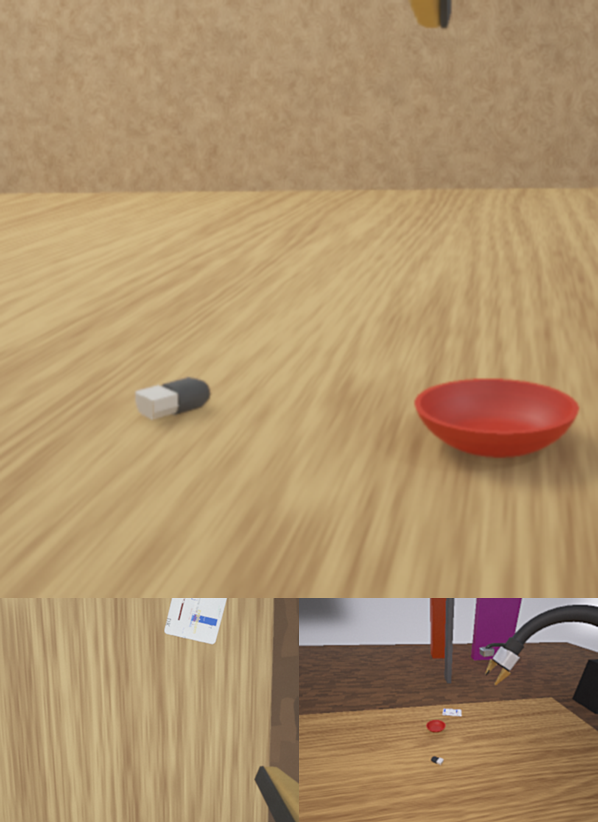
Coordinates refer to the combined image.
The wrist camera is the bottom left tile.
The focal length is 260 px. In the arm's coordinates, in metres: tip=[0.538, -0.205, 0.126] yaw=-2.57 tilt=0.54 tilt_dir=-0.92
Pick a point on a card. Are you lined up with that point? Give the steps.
Card: pixel (199, 600)
Going straight down, the gripper lands at: (135, 728)
Offset right in the picture ≈ 0.065 m
Offset up in the picture ≈ 0.133 m
Picture right, in the arm's axes = (cos(yaw), sin(yaw)) = (cos(-2.57), sin(-2.57)) = (-0.841, -0.541)
Picture up, in the arm's axes = (-sin(yaw), cos(yaw)) = (0.541, -0.841)
Move = offset right * picture right + offset up * picture up = 0.065 * (-0.841, -0.541) + 0.133 * (0.541, -0.841) = (0.017, -0.147) m
New position = tip + move = (0.538, -0.205) + (0.017, -0.147) = (0.555, -0.352) m
Distance to move = sqrt(0.017^2 + (-0.147)^2) = 0.148 m
Lined up (within 0.02 m)? 0.148 >= 0.02, so no
